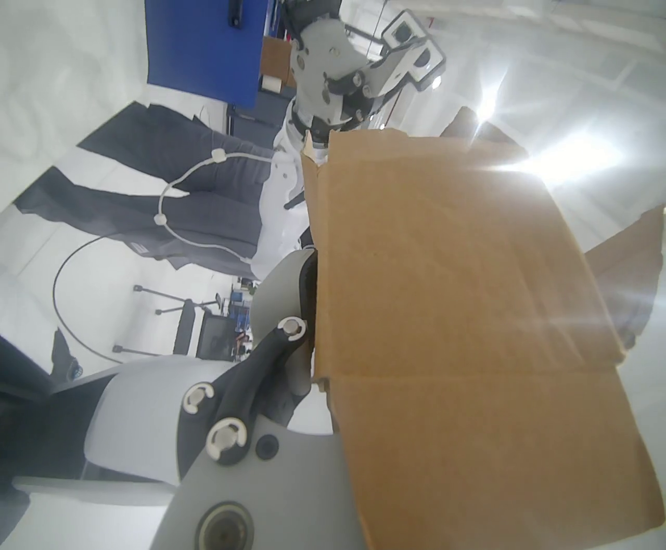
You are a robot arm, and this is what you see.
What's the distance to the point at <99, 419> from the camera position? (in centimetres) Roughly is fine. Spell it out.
Thirty-six centimetres
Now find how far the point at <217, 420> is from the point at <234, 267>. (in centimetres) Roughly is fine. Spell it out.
Seventy-four centimetres
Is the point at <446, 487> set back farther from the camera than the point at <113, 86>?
Nope
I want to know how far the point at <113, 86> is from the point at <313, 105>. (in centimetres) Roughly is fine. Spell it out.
Thirty-one centimetres
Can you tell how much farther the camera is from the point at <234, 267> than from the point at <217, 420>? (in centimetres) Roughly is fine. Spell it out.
Sixty-nine centimetres
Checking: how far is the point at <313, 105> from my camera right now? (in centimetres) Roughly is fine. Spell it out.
Twenty-three centimetres
